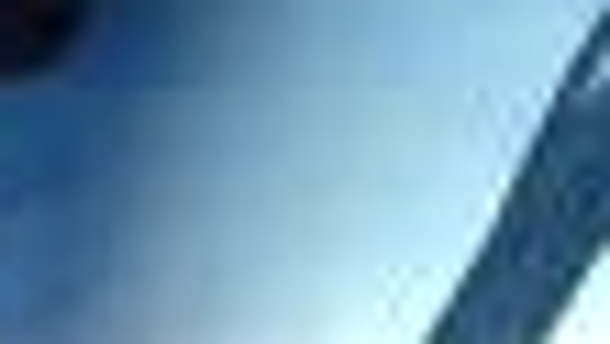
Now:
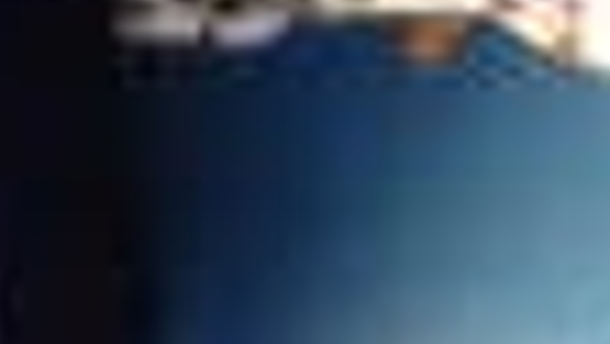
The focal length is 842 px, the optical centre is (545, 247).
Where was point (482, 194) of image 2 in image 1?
out of view
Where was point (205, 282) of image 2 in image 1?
out of view
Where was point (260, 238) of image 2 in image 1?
out of view
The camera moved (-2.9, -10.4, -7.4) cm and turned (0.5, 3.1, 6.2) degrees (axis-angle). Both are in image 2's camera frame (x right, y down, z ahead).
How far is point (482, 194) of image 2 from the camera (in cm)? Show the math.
Same point in image 1: out of view, so can't triangulate
Depth ≈ 26.5 cm
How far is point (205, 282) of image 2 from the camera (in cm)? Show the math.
Same point in image 1: out of view, so can't triangulate
Depth ≈ 33.2 cm
